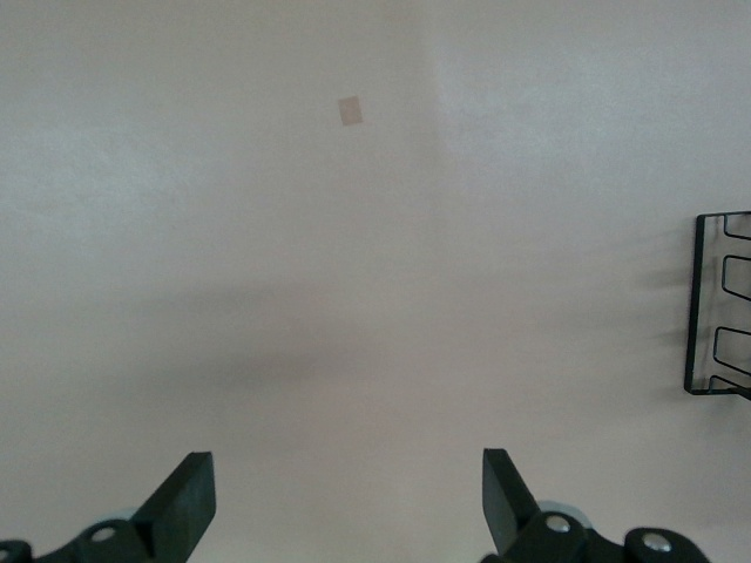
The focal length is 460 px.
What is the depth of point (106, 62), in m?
0.512
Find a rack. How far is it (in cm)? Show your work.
Position in the image: (718, 351)
Edges: (717, 214), (717, 394)
Size in the image = 394 - 214 = 180 px
Actual size ≈ 22.8 cm
Distance = focal length · actual size / size in the image = 460 · 22.8 / 180 = 58.3 cm
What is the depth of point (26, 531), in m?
0.631
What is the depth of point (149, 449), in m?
0.605
